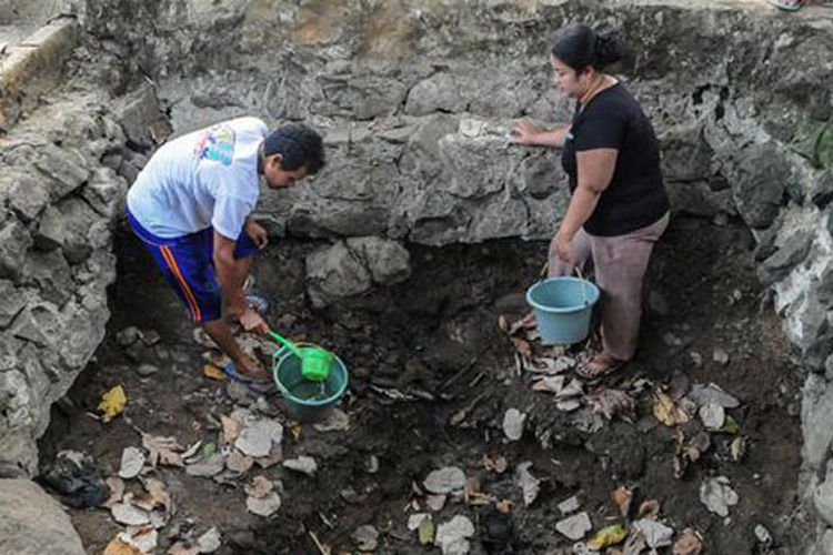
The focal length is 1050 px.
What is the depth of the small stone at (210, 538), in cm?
451.6
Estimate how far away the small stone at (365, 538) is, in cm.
508.6
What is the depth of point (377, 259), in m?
5.578
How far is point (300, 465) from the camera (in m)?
5.020
